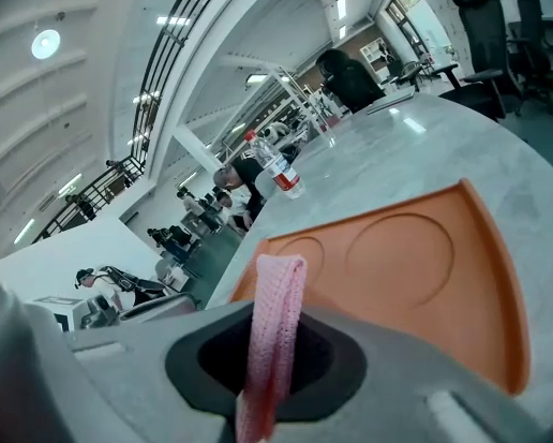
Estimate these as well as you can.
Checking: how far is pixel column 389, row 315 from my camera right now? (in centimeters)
8.0 cm

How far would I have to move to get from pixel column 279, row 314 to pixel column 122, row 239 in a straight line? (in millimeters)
3563 mm

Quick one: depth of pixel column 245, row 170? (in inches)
44.3 in

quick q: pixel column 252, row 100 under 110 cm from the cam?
nope

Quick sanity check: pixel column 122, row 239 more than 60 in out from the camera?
yep

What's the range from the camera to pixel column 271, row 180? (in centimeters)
90.2 cm

